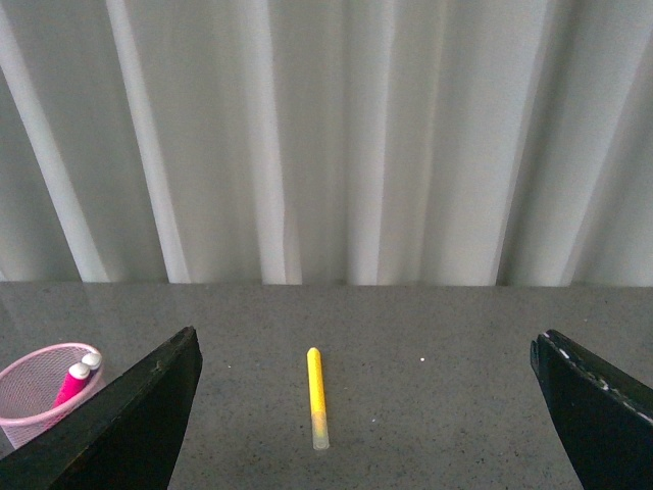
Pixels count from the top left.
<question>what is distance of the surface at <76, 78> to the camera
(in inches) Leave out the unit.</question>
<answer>21.0</answer>
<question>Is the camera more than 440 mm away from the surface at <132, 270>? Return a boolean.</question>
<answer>true</answer>
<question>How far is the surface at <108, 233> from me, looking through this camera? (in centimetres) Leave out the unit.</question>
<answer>64.2</answer>
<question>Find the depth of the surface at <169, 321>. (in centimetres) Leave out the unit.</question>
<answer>58.3</answer>
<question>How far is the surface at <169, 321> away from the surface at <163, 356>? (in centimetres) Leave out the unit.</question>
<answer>53.9</answer>
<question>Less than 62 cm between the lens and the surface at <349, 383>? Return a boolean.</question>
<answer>true</answer>
